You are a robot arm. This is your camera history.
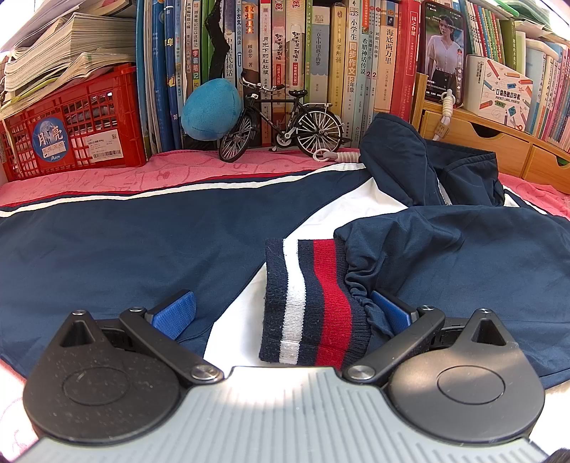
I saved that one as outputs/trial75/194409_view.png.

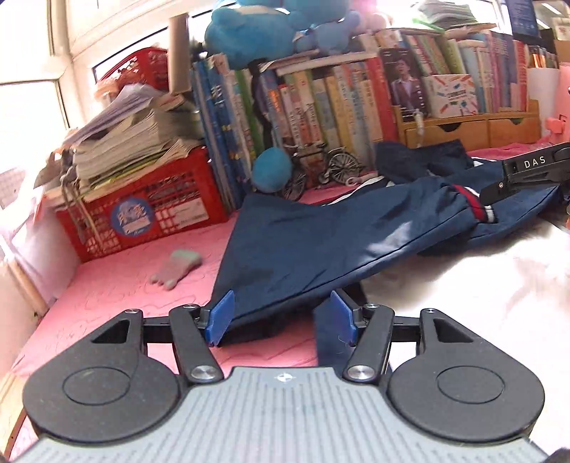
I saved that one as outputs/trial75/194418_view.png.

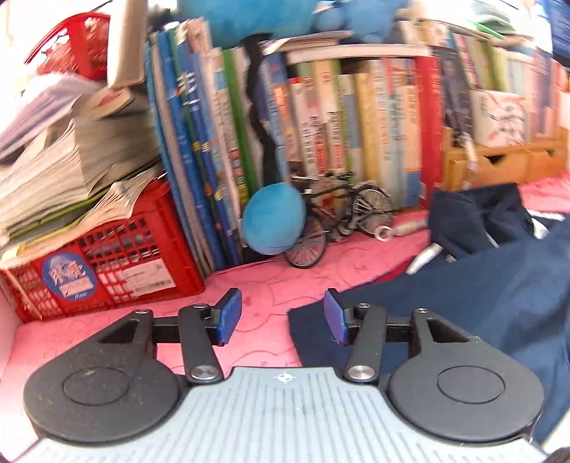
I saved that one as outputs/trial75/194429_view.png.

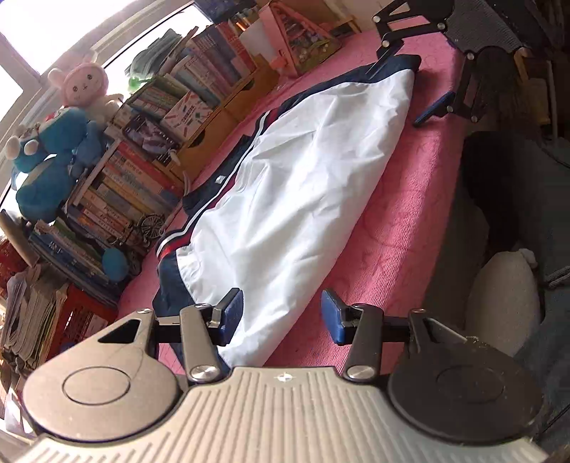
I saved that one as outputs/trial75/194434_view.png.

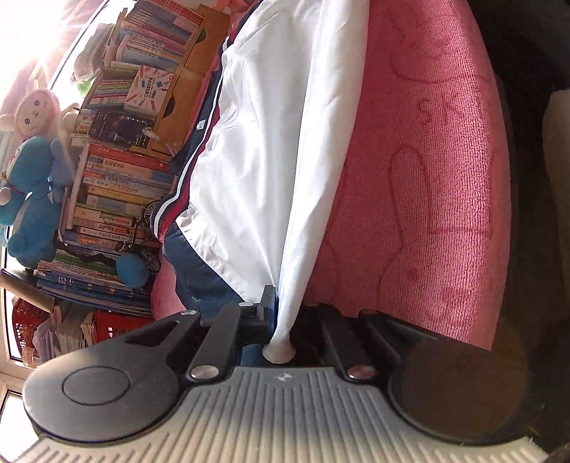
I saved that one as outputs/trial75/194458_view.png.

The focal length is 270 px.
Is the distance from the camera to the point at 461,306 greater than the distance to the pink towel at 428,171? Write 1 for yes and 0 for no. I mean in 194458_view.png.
0
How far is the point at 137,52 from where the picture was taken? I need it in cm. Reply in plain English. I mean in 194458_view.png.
The depth is 48.6 cm.
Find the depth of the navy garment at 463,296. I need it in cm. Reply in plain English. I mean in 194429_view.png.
16.8 cm from the camera.
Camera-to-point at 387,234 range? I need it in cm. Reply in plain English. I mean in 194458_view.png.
Maybe 11.3 cm.
